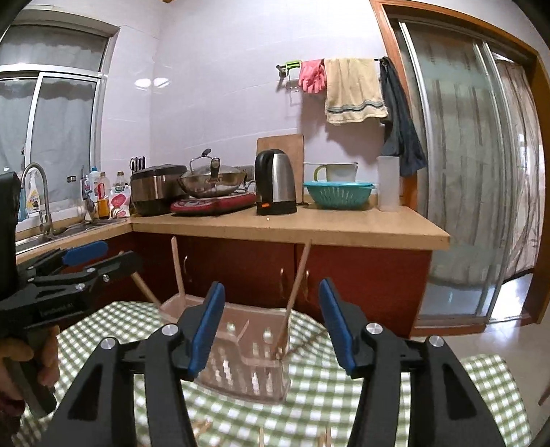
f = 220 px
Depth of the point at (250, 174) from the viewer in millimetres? 1198
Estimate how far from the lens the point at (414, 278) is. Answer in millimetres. 486
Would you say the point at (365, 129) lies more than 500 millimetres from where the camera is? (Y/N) Y
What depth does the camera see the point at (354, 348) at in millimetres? 71
